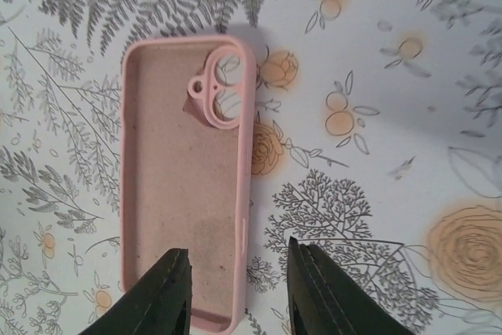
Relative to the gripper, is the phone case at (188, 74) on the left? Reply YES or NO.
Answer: YES
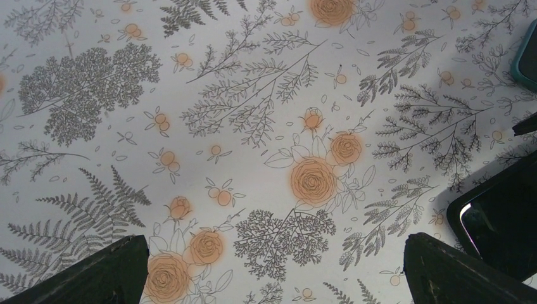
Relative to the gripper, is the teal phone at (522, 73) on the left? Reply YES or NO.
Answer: NO
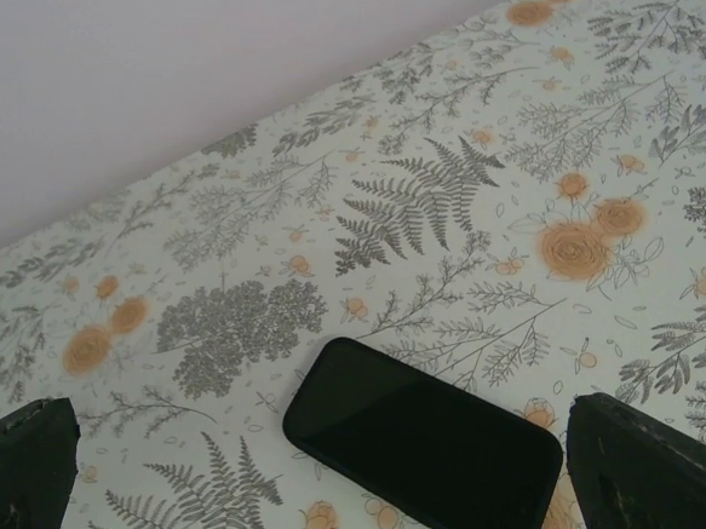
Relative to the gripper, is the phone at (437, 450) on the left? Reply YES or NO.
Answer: NO
